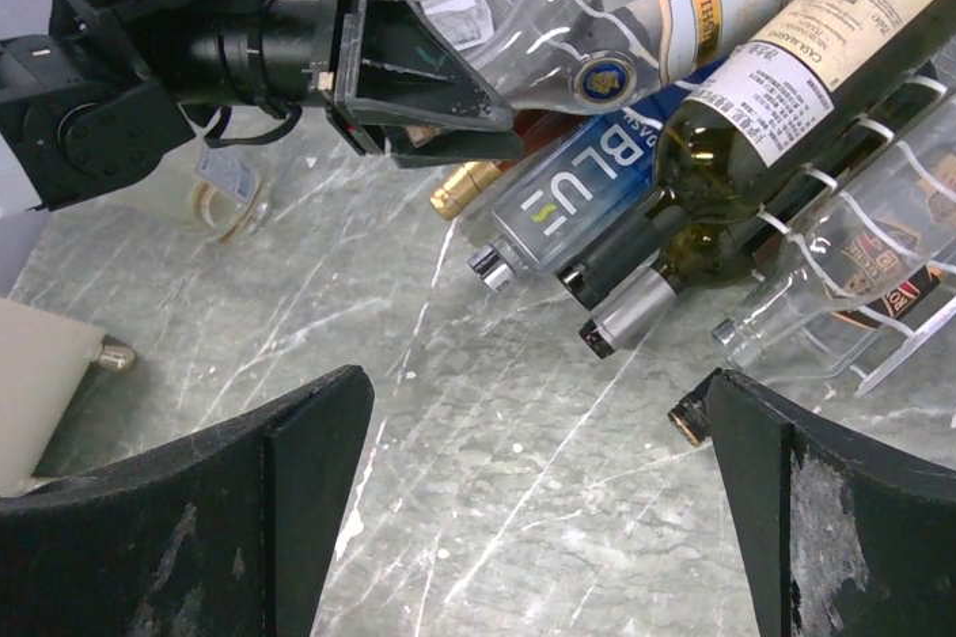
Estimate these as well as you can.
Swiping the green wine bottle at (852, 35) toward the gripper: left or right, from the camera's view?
left

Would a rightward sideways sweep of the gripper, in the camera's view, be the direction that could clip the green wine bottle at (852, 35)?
yes

